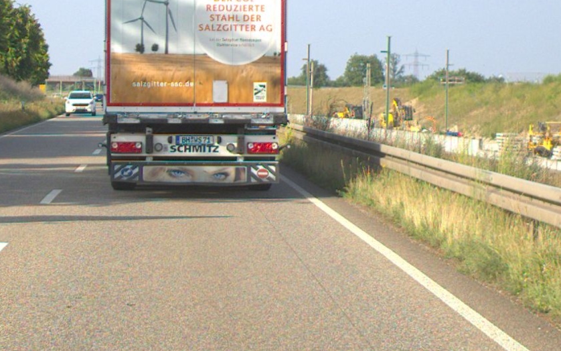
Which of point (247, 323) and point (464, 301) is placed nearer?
point (247, 323)

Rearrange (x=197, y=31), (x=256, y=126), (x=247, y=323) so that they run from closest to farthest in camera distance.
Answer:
(x=247, y=323) → (x=197, y=31) → (x=256, y=126)

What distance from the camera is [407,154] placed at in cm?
3137

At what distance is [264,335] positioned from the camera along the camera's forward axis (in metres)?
14.4

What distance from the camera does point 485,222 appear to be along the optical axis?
823 inches

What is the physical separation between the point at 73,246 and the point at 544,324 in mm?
7714

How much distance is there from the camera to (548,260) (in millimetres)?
17195

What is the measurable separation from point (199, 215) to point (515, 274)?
9.80 meters

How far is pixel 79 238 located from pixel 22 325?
8.44 m

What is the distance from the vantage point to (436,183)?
29.3 m

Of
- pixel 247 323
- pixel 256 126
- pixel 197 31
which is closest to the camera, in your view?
pixel 247 323

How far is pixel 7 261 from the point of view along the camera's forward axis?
2005cm

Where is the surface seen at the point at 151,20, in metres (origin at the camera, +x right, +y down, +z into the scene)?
(-1.73, -2.07, 30.76)

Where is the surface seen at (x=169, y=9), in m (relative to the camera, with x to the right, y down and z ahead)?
(-1.49, -2.22, 30.76)

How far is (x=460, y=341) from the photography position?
1418cm

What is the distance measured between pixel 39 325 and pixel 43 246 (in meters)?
7.10

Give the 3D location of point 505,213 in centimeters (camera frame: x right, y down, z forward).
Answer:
(211, 35, 2162)

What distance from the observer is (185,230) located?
24.7 metres

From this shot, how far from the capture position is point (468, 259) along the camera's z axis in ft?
68.0

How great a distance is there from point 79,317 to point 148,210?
13083 millimetres

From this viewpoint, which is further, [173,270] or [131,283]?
[173,270]

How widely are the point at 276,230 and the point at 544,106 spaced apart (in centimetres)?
424

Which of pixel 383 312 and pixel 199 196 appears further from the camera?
pixel 199 196
